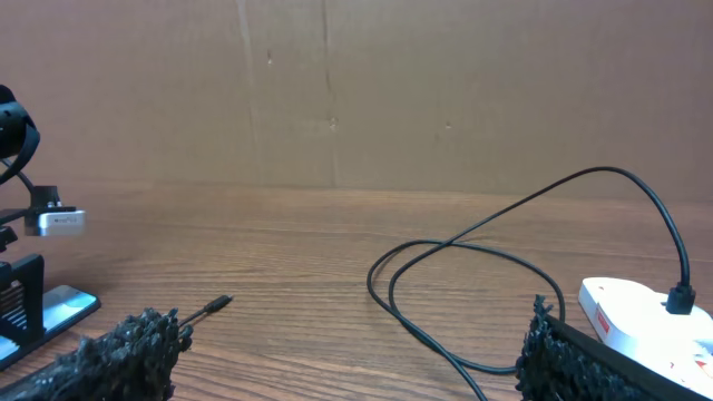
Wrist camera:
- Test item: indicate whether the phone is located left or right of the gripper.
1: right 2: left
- 2
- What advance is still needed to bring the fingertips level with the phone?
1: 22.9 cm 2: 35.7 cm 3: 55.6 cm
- 1
